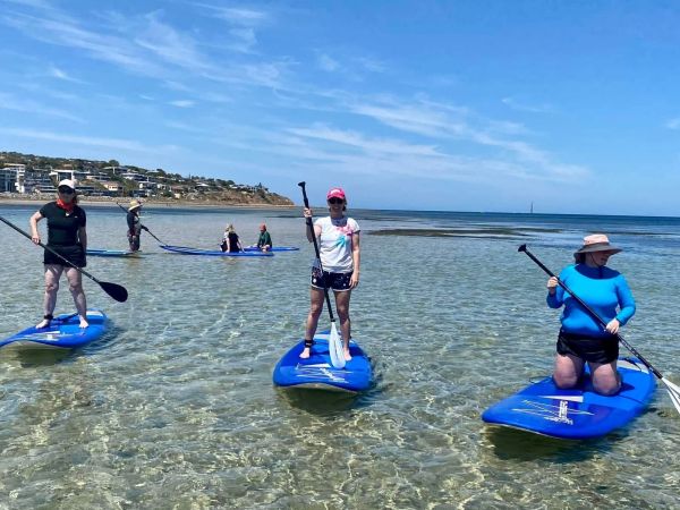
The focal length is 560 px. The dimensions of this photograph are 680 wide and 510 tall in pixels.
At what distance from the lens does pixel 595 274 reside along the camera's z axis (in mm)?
6793

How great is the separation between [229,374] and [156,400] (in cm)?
134

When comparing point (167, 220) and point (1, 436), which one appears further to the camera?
point (167, 220)

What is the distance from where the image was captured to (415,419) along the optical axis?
6.98m

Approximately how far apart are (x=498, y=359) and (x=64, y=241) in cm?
755

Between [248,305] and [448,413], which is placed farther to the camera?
[248,305]

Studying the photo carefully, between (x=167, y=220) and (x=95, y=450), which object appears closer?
(x=95, y=450)

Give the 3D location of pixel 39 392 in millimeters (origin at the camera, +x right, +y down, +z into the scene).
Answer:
(-3985, 1824, 7387)

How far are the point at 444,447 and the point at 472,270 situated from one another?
58.5 ft

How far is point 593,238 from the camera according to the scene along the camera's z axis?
681 centimetres

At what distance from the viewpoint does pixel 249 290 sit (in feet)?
53.5

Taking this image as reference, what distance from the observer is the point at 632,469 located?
5.77 m

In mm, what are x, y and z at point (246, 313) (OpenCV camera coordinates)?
(-2175, 1358, 12977)

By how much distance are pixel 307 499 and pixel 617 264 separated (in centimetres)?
2762

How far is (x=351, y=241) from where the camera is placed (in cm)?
817

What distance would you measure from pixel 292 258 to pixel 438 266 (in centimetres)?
687

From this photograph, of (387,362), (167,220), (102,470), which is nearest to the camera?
(102,470)

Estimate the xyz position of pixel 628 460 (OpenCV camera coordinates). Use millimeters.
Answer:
(3083, 2199, 5961)

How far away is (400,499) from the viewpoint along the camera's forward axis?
514 cm

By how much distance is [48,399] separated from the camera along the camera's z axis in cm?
718

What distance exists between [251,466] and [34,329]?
5.56m

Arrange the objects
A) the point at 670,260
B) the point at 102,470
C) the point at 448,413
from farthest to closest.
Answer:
the point at 670,260, the point at 448,413, the point at 102,470

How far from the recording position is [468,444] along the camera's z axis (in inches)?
247
